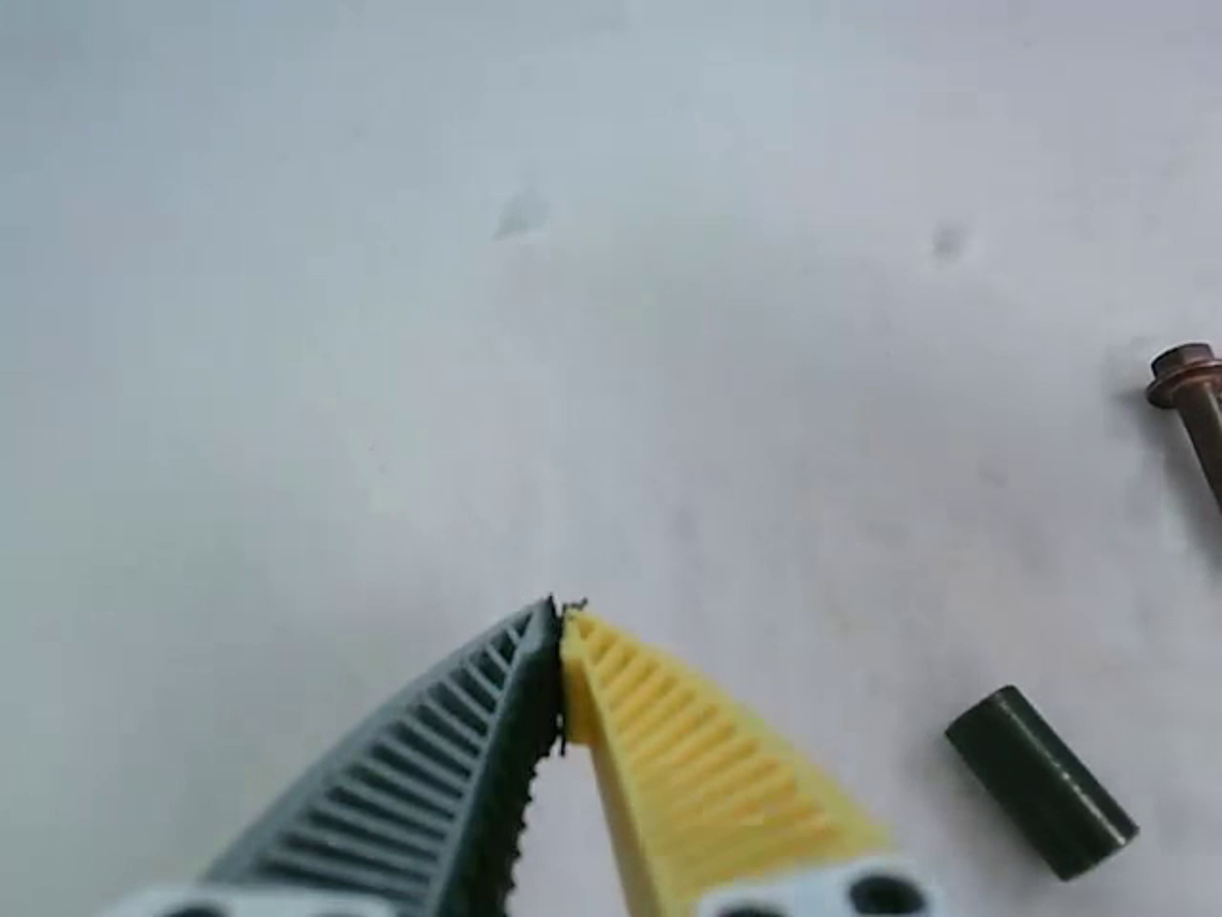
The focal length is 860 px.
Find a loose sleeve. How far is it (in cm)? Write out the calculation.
Pixel: (1041, 782)
Edge pixels: (1006, 811), (1073, 754)
Size in pixels = √((1073 − 1006)² + (811 − 754)²) = 88 px
True size ≈ 1.7 cm
Depth = focal length × true size / size in pixels = 860 × 1.7 / 88 = 16.6 cm
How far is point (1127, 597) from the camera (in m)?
0.199
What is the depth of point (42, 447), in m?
0.255
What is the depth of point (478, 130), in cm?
32.3
